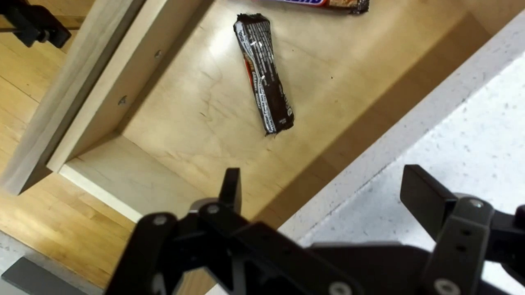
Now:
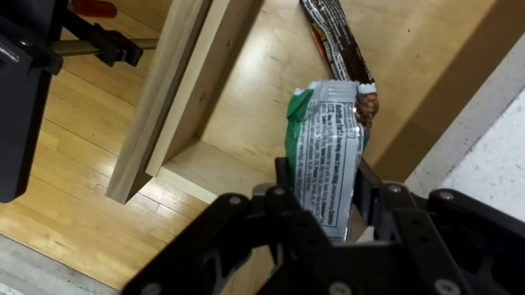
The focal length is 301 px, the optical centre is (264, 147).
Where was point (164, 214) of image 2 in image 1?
hidden
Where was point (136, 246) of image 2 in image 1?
[61, 208]
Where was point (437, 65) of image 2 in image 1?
[350, 114]
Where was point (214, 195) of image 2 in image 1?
[117, 200]
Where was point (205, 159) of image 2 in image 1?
[120, 158]
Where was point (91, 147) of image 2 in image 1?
[23, 98]
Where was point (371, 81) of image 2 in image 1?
[290, 116]
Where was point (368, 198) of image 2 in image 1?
on the gripper
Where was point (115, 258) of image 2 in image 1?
[36, 217]
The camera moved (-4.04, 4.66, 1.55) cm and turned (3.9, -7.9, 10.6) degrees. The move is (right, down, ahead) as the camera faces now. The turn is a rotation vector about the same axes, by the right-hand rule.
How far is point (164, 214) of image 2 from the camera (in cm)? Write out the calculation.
Match in image 1: hidden, so can't triangulate
Depth by eye ≈ 126.0 cm
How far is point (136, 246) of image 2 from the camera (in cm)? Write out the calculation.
Match in image 1: (61, 208)
Lens distortion: small
Without the rotation = (61, 208) rotated by (-3.9, 7.9, -10.6) degrees = (128, 255)
Shift in y = 255 − 246 = 9 px, too small to triangulate
Depth by eye ≈ 133.9 cm
